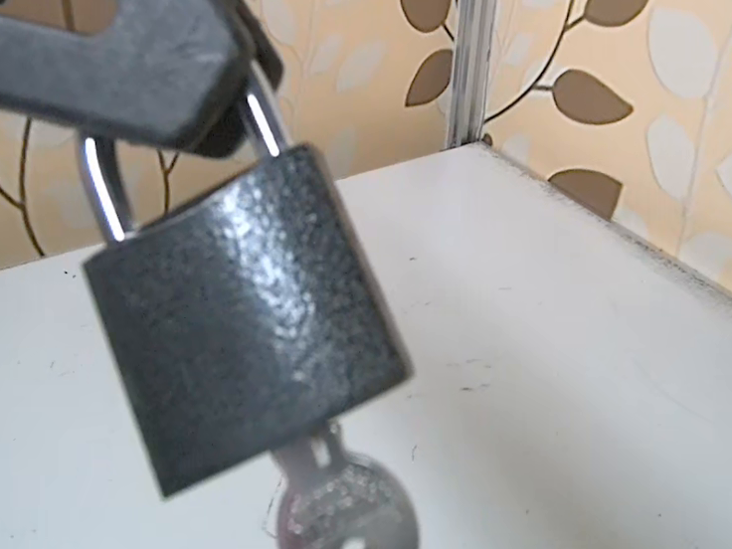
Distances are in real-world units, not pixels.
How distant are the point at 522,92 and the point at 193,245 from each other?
31.00 inches

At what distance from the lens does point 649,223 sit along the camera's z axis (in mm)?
698

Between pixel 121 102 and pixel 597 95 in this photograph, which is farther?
pixel 597 95

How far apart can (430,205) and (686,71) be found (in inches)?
10.82

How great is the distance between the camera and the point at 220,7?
73 millimetres

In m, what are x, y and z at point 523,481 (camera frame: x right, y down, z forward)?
(0.101, 0.121, 0.446)

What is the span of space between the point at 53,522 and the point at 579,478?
0.325 m

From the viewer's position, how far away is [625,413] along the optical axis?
494mm

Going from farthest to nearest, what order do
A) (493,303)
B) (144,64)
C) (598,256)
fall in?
(598,256), (493,303), (144,64)

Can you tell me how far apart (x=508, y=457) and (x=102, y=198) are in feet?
1.367

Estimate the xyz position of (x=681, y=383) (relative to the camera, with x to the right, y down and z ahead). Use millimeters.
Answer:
(238, 74, 521)

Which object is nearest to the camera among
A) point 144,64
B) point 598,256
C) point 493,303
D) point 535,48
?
point 144,64

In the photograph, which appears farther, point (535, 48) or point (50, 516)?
point (535, 48)

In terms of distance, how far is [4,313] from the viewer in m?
0.553

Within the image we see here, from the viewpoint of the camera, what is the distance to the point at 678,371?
0.531m

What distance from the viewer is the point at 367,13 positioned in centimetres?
75.4

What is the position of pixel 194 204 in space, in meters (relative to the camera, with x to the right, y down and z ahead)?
(-0.020, -0.008, 0.077)

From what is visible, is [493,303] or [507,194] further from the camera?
[507,194]

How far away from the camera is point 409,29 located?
796 millimetres

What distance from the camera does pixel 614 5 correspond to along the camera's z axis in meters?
0.661

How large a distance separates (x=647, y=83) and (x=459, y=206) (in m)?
0.219

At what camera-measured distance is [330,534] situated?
8.7 cm

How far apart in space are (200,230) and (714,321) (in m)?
0.596
